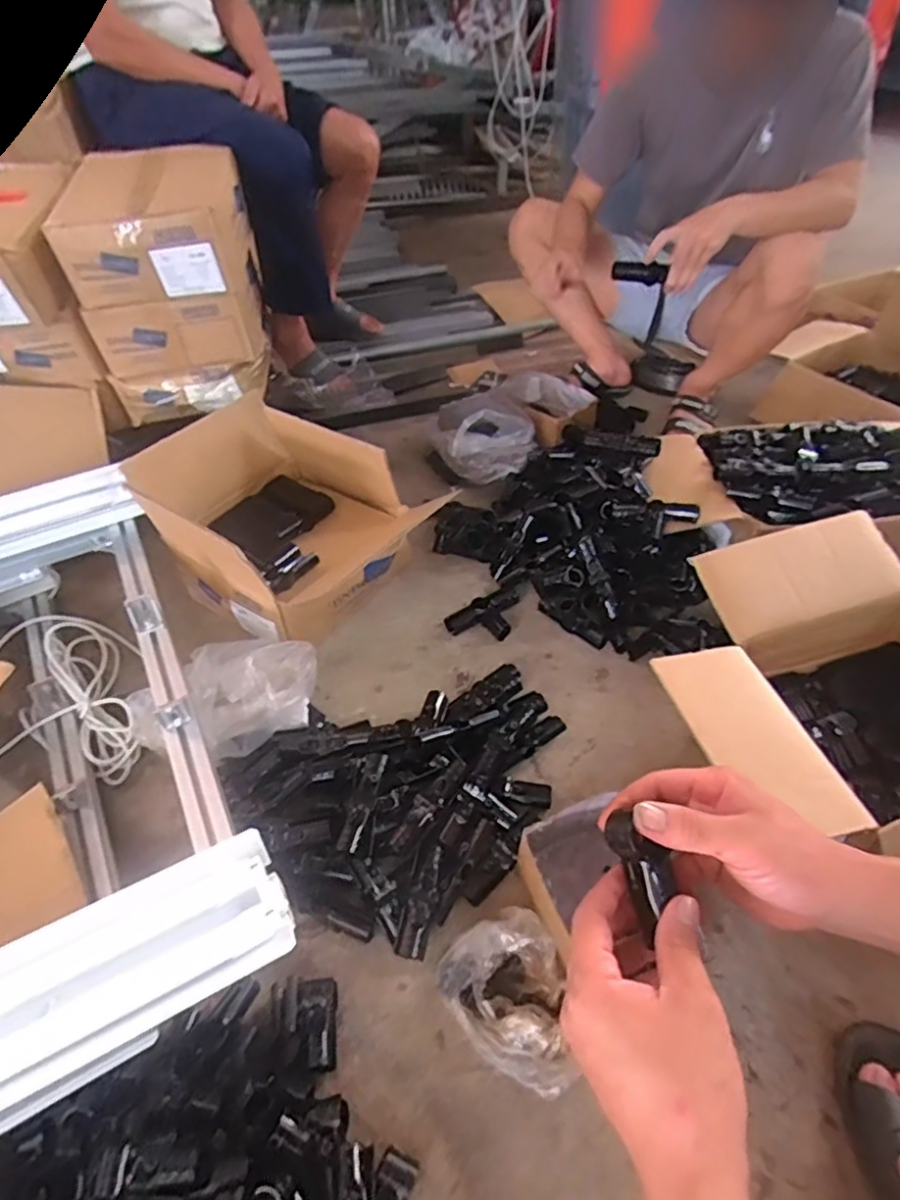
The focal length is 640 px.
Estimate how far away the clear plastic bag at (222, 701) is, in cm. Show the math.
Edge pixels: (131, 719), (316, 676)
Real size ≈ 26.8 cm
Size in pixels = √((316 − 131)² + (719 − 676)²) = 190 px
Distance = focal length × real size / size in pixels = 640 × 26.8 / 190 = 90.3 cm
